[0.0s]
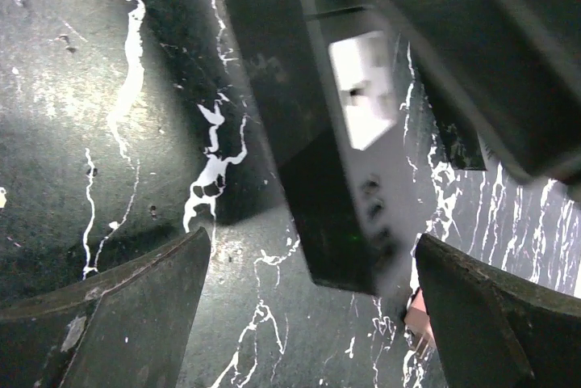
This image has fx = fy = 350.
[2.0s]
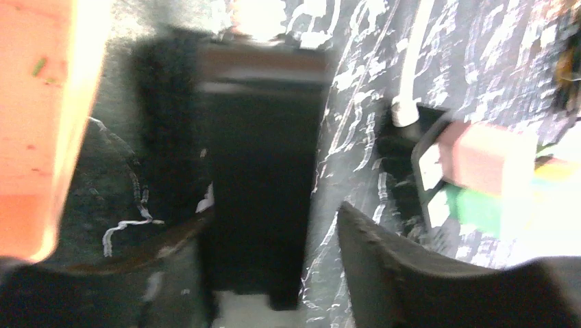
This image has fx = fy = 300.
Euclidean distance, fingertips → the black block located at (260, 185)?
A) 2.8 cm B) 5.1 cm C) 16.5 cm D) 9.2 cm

B

